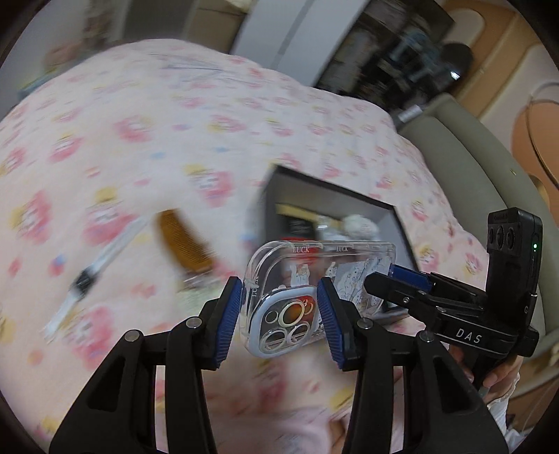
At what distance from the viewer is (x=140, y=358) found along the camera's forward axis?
55 mm

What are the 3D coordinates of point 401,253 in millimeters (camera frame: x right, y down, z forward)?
(258, 53, 394)

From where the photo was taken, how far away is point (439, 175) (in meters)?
0.874

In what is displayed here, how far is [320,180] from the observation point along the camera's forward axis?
1.158ft

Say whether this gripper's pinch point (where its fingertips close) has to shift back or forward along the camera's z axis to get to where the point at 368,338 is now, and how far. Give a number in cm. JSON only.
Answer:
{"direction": "back", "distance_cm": 6.4}

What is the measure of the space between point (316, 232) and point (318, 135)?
1.435 ft

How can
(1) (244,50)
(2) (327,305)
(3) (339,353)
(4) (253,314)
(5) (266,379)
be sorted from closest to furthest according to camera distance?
1. (3) (339,353)
2. (2) (327,305)
3. (4) (253,314)
4. (5) (266,379)
5. (1) (244,50)

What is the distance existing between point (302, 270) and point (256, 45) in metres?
1.906

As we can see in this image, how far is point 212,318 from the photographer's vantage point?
0.082 meters

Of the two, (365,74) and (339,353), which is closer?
(339,353)

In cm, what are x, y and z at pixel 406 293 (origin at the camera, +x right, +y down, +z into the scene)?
(9.6, 4.9, 13.5)

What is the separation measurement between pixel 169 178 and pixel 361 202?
1.188 ft

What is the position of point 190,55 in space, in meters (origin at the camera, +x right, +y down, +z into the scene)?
(-0.405, -0.800, 0.692)

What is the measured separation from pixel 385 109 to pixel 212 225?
2.126m

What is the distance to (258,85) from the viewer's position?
0.727m

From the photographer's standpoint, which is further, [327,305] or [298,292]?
[298,292]

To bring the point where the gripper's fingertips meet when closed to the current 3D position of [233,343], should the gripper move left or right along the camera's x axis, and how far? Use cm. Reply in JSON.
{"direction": "left", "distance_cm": 5.6}

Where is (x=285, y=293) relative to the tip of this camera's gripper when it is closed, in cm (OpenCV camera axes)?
(0.5, 0.3, -1.0)

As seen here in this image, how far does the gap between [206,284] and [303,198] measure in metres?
0.222

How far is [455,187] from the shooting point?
2.570 ft

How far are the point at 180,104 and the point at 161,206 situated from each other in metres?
0.338

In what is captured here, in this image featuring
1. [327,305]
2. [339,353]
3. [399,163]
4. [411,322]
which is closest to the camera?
[339,353]

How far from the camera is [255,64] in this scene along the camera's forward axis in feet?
2.748

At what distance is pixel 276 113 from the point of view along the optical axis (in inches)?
24.70

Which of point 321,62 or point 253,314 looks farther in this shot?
point 321,62

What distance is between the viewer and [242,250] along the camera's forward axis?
331 millimetres

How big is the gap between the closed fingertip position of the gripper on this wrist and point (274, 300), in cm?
1.4
